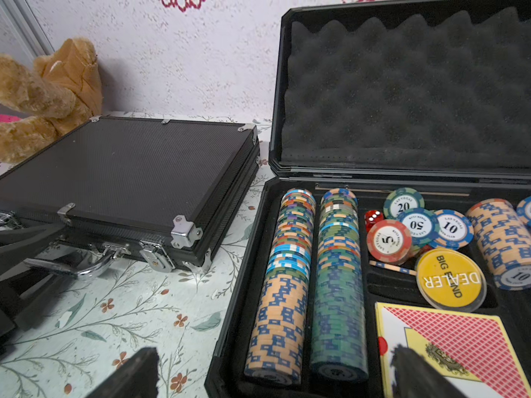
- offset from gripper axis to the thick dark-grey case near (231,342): 3.3 centimetres to the left, 6.4 centimetres down
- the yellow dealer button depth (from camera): 20.9 centimetres
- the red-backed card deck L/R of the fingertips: right
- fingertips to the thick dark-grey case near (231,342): 9.5 centimetres
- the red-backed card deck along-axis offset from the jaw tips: 5.7 centimetres
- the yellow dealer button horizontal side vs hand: right
